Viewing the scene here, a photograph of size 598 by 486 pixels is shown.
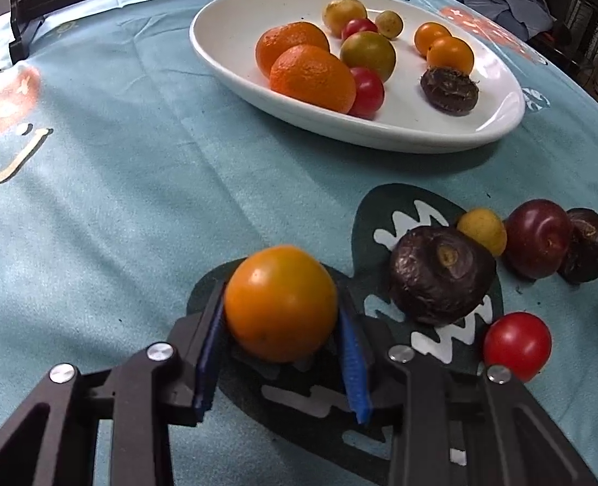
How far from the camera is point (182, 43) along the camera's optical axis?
231 millimetres

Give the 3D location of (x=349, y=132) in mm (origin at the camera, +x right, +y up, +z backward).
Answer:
(24, 51, -148)

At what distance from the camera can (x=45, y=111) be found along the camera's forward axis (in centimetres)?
17.1

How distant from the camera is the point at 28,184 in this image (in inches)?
5.55

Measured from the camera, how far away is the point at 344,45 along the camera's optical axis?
184mm

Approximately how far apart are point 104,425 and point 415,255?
13.7 cm

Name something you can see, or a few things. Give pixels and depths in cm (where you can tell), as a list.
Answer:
- white oval plate [442,132]
- big dark fruit [440,276]: 12.2 cm
- round orange fruit [280,302]: 9.9 cm
- small yellow fruit [481,231]: 13.8 cm
- red tomato [517,346]: 10.6 cm
- dark red plum [541,239]: 12.6 cm

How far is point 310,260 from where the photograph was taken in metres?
0.11

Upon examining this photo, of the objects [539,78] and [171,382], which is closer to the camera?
[171,382]

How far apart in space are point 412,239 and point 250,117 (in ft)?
0.38

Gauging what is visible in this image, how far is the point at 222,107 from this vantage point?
18.8 centimetres

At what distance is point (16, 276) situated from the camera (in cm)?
11.4

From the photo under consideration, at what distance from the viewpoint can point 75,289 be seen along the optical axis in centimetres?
11.8

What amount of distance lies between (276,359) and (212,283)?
0.04m

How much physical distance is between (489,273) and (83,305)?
169 mm

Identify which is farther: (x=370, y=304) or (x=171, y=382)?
(x=370, y=304)

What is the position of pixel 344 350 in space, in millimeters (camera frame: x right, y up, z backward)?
(14, -34, -99)

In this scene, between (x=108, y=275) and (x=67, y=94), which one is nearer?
(x=108, y=275)
